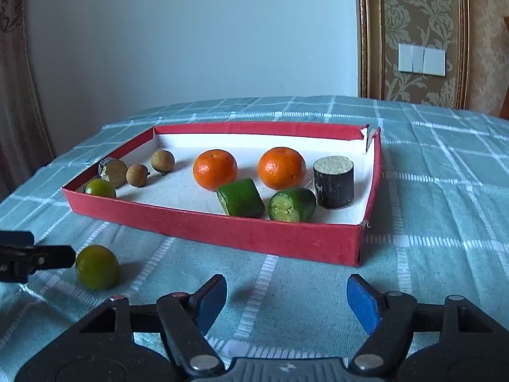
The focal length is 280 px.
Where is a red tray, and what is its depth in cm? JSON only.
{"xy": [223, 231], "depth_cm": 19.1}
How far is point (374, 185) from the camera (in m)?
0.204
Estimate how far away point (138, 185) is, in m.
0.284
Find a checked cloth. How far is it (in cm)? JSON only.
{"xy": [458, 225], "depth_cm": 20.8}
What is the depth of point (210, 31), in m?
0.723
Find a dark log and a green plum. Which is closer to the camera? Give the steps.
Dark log: at (333, 181), depth ~ 22.0 cm
Green plum: at (97, 267), depth ~ 15.8 cm
Depths: 15.8 < 22.0
Closer to the camera: green plum
